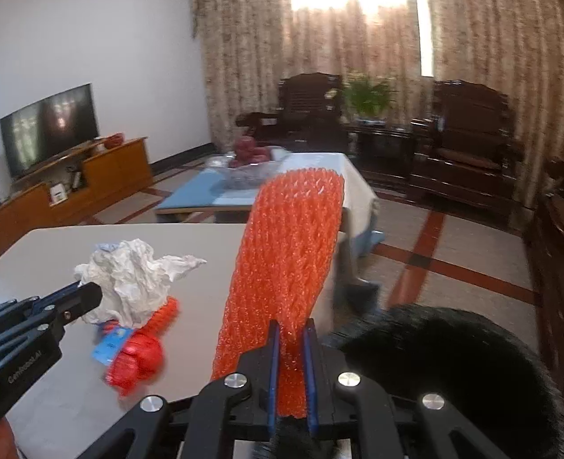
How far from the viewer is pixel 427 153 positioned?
5.621 ft

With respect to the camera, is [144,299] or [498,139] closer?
[144,299]

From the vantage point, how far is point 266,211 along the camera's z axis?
0.504 ft

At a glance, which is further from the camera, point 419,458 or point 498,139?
point 498,139

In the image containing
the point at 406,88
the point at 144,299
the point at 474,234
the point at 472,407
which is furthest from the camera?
the point at 406,88

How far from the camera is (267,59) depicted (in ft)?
9.582

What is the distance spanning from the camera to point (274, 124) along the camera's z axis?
2881 mm

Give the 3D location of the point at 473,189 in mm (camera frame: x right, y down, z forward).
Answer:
(1293, -305, 1518)

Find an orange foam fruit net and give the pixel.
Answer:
(290, 256)

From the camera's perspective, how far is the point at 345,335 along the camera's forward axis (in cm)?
27.9

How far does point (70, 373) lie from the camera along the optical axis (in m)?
0.270

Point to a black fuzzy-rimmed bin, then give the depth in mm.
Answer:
(445,355), 276 mm

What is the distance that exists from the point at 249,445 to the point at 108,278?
0.654ft

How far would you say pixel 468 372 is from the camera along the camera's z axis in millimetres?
258

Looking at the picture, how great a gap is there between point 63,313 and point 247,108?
3.734 m

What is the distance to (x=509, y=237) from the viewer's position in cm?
135.4

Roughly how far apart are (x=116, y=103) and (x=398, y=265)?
3393 mm

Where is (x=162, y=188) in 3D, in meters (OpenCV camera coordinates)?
(-1.320, -0.481, 2.813)

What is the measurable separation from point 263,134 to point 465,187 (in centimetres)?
192.8
